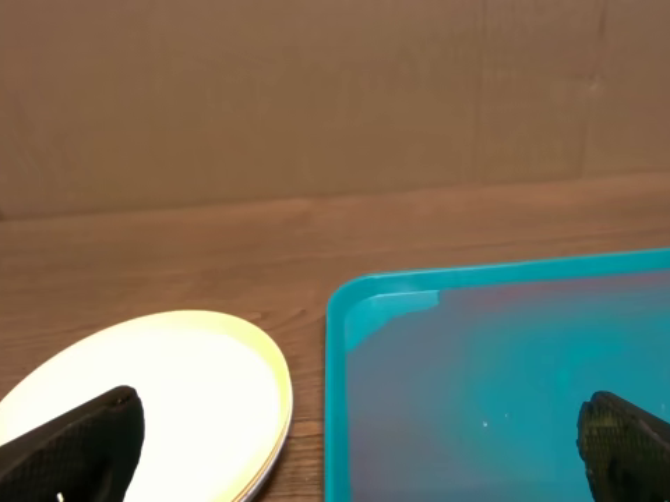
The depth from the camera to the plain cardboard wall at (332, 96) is 0.563 metres.
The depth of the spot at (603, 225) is 0.479 metres.
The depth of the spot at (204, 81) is 0.558 metres.
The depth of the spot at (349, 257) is 0.476 metres.
